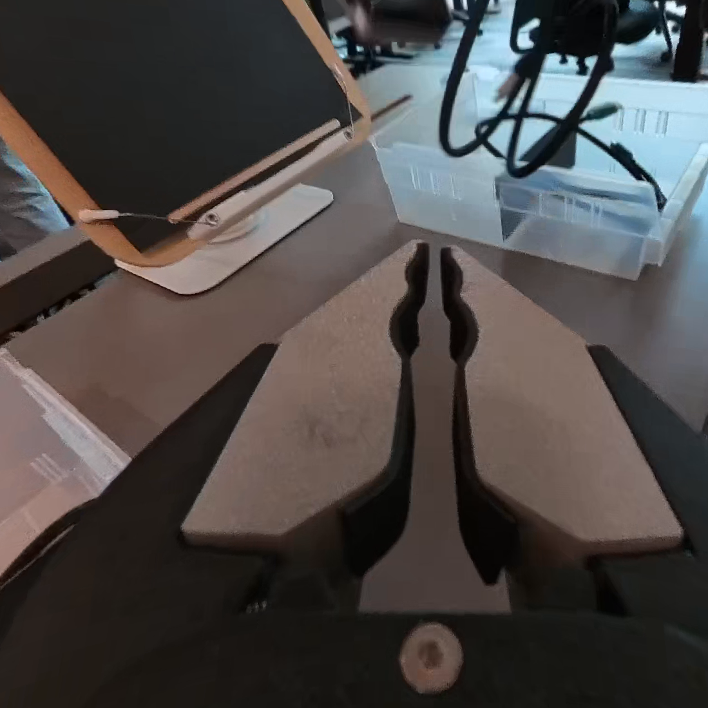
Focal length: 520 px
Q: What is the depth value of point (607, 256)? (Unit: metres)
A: 0.420 metres.
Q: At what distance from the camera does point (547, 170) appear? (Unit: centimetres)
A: 39.2 centimetres.
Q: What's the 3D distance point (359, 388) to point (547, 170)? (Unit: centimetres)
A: 37.7 centimetres.
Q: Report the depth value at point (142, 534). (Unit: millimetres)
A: 73 millimetres.
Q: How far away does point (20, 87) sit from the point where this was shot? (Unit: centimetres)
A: 40.8 centimetres.
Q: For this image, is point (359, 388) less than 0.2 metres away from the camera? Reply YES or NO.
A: YES.
